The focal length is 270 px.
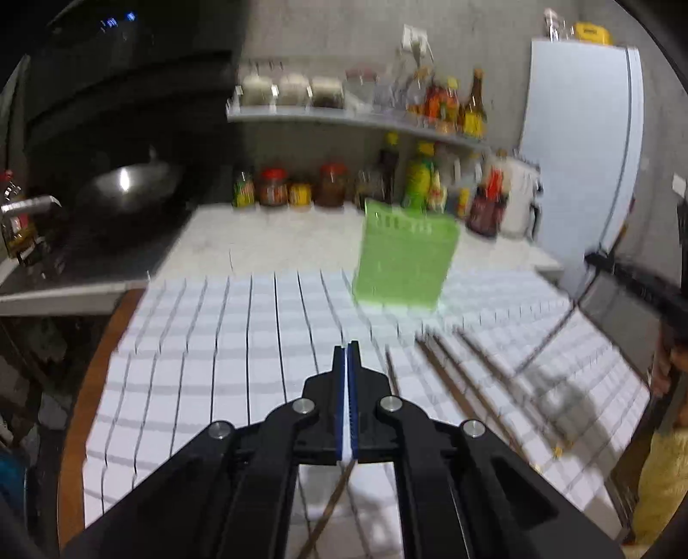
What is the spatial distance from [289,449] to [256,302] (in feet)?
1.10

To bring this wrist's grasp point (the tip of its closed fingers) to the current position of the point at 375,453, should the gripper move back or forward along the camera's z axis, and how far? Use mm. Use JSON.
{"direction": "back", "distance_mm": 64}

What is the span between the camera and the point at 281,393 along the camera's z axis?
0.845 ft

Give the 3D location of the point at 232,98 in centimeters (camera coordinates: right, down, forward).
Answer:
(-29.5, -51.0, 52.5)

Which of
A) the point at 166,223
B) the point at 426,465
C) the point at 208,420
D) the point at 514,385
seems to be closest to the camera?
the point at 426,465

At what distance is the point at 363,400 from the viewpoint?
8.6 centimetres

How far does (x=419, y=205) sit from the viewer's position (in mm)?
808

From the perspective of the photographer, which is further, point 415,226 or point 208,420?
point 415,226

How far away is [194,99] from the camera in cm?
49.9

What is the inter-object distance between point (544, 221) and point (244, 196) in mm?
1055

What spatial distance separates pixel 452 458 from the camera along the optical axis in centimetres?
6.3

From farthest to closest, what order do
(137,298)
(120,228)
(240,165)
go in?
(240,165), (120,228), (137,298)

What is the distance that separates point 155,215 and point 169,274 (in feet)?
0.76

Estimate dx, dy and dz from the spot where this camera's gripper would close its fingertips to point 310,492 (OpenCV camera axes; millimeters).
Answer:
(-27, 136, 43)

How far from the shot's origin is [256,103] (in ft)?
1.69

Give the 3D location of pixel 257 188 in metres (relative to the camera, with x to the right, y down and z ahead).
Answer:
(-0.250, -0.295, 0.707)

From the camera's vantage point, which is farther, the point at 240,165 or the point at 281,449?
the point at 240,165

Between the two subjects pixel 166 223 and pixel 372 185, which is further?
pixel 372 185

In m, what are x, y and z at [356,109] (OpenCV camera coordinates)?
(0.033, -0.470, 0.578)

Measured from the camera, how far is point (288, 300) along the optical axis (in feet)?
1.28

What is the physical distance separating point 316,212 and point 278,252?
0.873 feet

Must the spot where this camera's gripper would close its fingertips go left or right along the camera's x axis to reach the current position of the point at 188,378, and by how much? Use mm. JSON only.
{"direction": "left", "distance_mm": 173}

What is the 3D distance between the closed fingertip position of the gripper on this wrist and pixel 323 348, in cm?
19.2

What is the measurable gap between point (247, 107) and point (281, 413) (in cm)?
69.3

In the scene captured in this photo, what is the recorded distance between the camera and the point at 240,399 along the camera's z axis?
242mm

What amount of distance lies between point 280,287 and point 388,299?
16.9 cm

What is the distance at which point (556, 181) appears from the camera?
0.69 m
